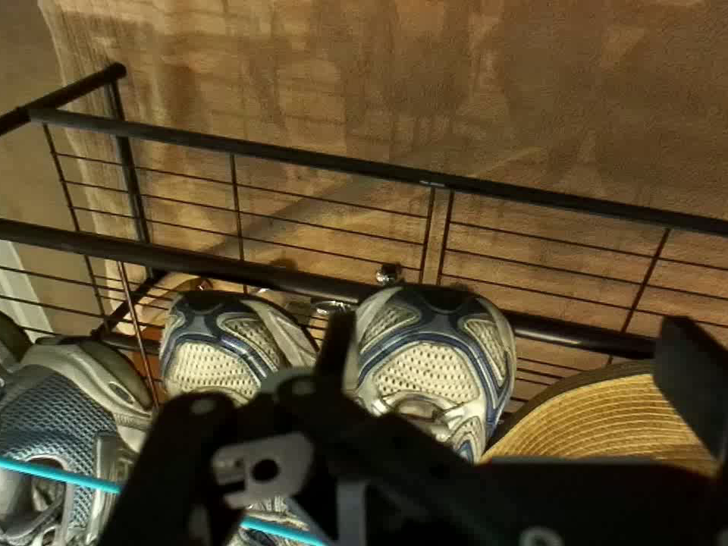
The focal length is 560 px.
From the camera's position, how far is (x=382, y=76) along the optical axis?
1.913 ft

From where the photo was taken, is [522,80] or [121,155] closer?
[522,80]

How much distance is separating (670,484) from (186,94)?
25.77 inches

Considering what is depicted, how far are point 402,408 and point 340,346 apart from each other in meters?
0.195

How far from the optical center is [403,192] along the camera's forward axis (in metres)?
0.652

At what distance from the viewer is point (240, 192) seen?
709 millimetres

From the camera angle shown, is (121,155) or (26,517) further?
(121,155)

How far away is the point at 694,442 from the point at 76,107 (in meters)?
0.732

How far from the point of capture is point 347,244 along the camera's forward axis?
719mm

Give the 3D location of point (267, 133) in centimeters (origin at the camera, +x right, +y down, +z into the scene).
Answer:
(-11.1, -16.1, 65.2)

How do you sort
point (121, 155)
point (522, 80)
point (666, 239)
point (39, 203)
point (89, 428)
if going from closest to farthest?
point (89, 428), point (522, 80), point (666, 239), point (121, 155), point (39, 203)

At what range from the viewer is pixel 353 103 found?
0.608 meters

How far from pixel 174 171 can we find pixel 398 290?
498 millimetres

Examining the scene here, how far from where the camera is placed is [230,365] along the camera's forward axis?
0.342 m

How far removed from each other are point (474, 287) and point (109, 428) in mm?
451

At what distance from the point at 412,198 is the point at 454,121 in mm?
104

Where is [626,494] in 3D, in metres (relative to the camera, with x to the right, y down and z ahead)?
(0.041, 0.035, 0.085)

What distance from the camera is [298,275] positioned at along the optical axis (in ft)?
1.194

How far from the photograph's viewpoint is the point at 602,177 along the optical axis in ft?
1.939

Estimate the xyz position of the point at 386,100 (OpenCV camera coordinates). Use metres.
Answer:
(0.025, -0.185, 0.597)

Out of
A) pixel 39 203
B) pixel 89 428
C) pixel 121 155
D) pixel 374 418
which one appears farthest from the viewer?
pixel 39 203

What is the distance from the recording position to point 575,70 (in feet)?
1.749
